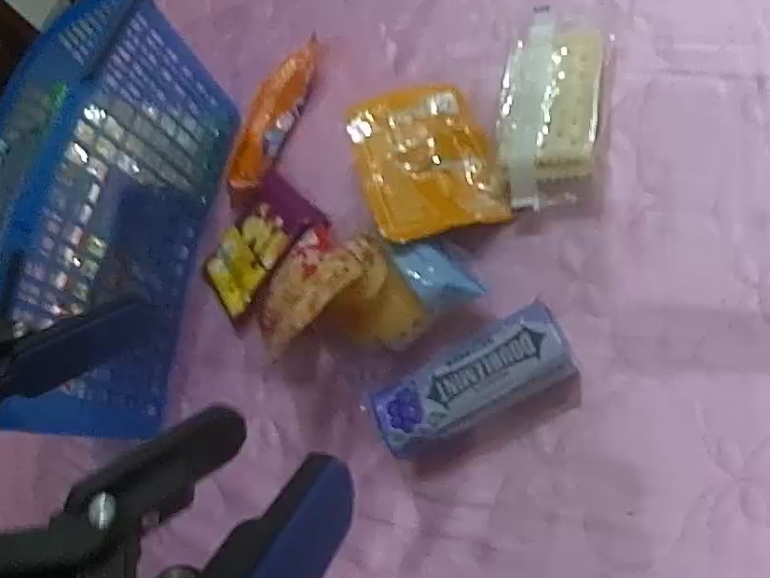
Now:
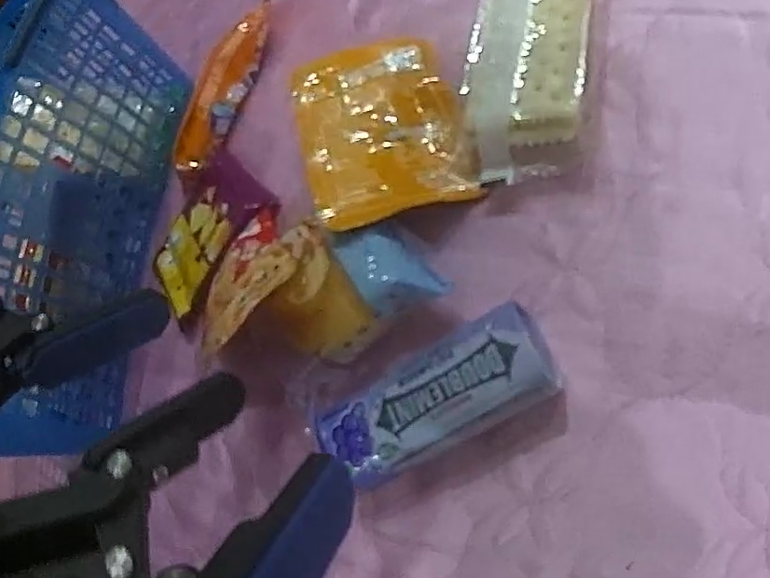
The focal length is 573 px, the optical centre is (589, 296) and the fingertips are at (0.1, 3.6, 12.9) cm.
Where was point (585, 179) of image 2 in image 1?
[596, 207]
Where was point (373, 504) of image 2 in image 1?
[415, 469]
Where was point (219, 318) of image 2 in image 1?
[290, 310]
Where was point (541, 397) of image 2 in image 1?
[561, 376]
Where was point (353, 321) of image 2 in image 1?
[406, 315]
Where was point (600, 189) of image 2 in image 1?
[608, 216]
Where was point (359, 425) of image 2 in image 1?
[411, 399]
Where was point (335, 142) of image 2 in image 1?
[388, 170]
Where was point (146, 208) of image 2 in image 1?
[194, 219]
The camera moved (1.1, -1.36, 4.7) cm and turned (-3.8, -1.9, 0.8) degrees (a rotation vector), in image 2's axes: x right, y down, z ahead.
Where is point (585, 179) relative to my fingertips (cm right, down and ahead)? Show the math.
Same point in image 1: (596, 207)
Lens distortion: small
Without the rotation = (596, 207) rotated by (3.8, 1.9, -0.8) degrees = (614, 167)
Parallax in x = 614 - 585 = 29 px
Pixels from centre = 614 - 589 = 25 px
Depth = (focal length × move right - pixels from centre × move ahead) / parallax = (573 × 1.1 - 25 × 4.7) / 29 = (630.3 - 117.5) / 29 = 512.8 / 29 = 17.7 cm
Right of the camera = (x - centre x) × depth / focal length = (585 - 589) × 17.7 / 573 = -0.1 cm
Down from the camera = (y - centre y) × depth / focal length = (179 - 296) × 17.7 / 573 = -3.6 cm
From the fingertips = (right, down, depth) - fingertips = (-0.1, -3.6, 17.7) - (0.1, 3.6, 12.9) = (-0.2, -7.2, 4.8) cm
Would the fingertips close on that exact spot? no
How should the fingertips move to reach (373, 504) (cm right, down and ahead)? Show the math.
Same point in image 1: (415, 469)
Lens distortion: too large to triangulate
Depth by eye ≈ 17.4 cm
Right of the camera ≈ -7.3 cm
Down from the camera ≈ 7.0 cm
From the fingertips = (right, down, depth) - fingertips = (-7.3, 7.0, 17.4) - (0.1, 3.6, 12.9) = (-7.4, 3.4, 4.5) cm
Would the fingertips close on that exact spot? no
